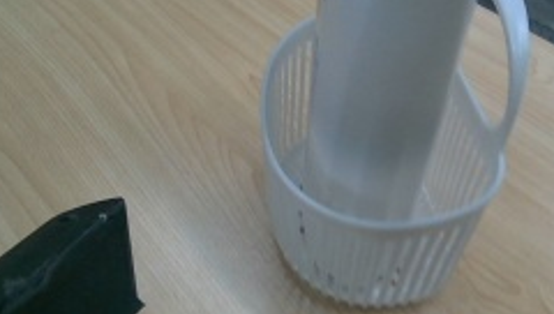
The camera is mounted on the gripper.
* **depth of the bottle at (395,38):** 149 mm
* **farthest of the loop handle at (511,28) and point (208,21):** Point (208,21)
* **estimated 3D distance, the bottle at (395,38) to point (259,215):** 164 mm
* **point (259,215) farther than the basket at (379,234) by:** 94 mm
